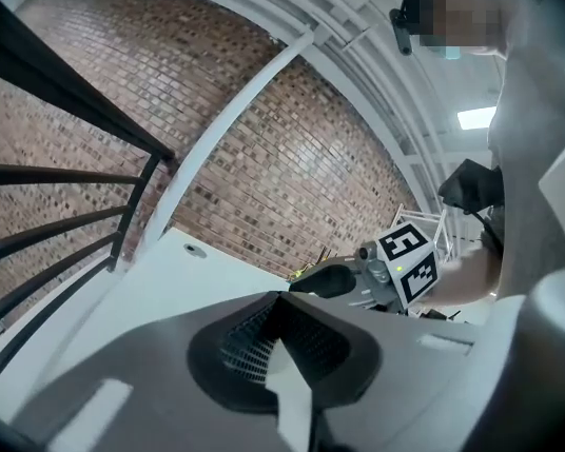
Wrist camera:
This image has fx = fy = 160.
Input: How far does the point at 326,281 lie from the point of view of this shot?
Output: Roughly 254 mm from the viewpoint.
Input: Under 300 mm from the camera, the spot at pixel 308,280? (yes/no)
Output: Yes.
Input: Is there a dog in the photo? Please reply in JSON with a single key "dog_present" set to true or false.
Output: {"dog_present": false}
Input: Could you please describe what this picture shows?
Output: A wide-angle view from a gripper's camera shows dark gripper fingers over a grey and white surface, with a brick wall, black metal bars, a person at the right and another device bearing black-and-white square markers.
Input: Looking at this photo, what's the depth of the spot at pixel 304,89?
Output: Around 1063 mm.
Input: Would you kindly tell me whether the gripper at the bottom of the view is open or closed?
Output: The gripper appears to be closed, with its fingertips together.
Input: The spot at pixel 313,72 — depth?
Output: The camera is 1050 mm from the spot at pixel 313,72.
